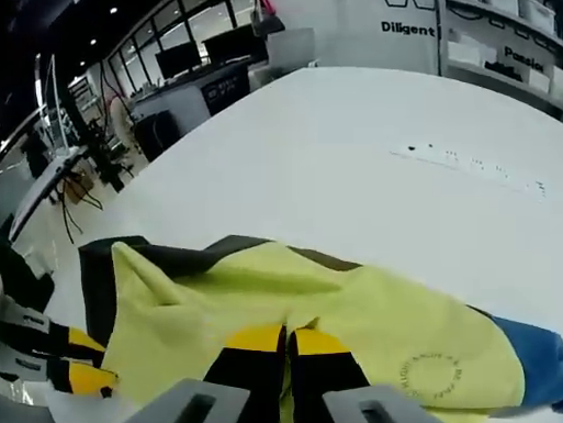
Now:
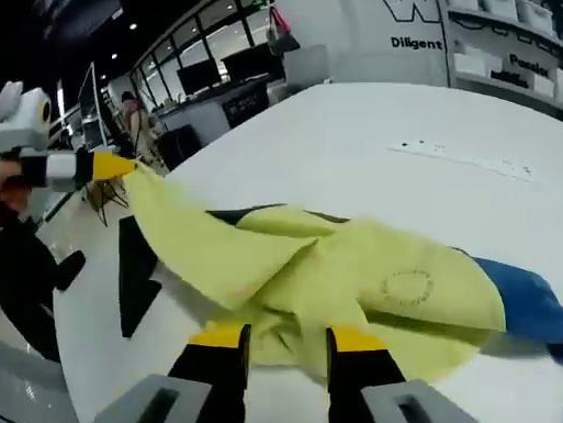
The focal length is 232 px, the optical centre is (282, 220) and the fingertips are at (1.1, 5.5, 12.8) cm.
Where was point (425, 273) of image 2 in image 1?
[452, 358]
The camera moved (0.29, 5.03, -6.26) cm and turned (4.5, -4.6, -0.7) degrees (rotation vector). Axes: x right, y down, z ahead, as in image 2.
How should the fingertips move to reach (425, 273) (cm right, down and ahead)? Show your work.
In image 1: (452, 358)
Lens distortion: too large to triangulate
Depth by eye: about 13.7 cm
Right of the camera: about 10.0 cm
Down from the camera: about 3.6 cm
From the fingertips = (right, down, depth) - fingertips = (10.0, 3.6, 13.7) - (1.1, 5.5, 12.8) = (8.9, -1.9, 0.9) cm
Between the fingers? no
